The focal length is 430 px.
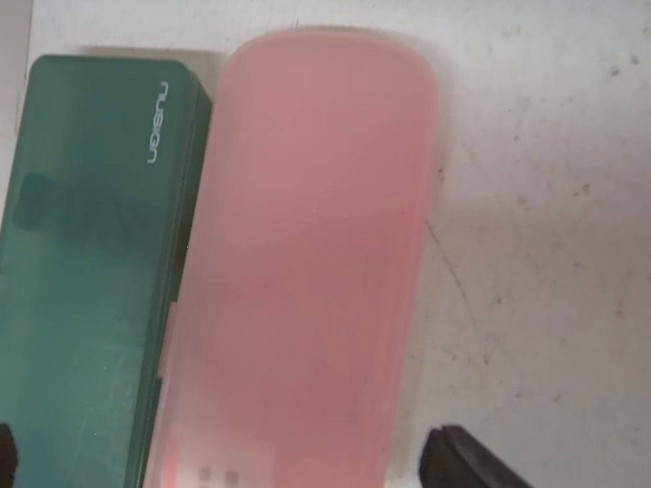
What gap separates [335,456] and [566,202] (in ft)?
0.354

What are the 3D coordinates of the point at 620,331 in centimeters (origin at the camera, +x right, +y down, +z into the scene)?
(8.8, 2.4, 15.8)

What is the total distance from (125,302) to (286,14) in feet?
0.398

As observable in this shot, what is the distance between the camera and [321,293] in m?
0.146

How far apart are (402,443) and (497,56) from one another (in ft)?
0.422

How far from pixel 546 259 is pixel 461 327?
0.034 m

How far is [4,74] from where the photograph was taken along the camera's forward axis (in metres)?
0.160

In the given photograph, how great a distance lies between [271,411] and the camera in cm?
14.6

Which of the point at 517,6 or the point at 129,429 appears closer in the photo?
the point at 129,429

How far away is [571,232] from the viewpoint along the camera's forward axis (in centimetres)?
16.0

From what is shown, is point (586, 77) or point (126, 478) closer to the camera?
point (126, 478)

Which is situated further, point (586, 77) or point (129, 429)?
point (586, 77)

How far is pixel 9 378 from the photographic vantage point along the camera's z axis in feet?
0.466

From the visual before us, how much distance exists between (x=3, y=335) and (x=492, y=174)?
0.186m

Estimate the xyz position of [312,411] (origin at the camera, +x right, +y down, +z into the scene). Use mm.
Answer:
(-6, 50, 145)

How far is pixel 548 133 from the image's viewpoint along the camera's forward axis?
0.530 ft

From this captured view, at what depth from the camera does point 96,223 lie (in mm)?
143

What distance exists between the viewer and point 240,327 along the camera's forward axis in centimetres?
14.7

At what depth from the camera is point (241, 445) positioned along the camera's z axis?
14.6cm

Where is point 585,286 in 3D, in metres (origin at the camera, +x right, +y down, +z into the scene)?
(0.079, 0.012, 0.159)

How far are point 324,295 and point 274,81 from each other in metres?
0.072
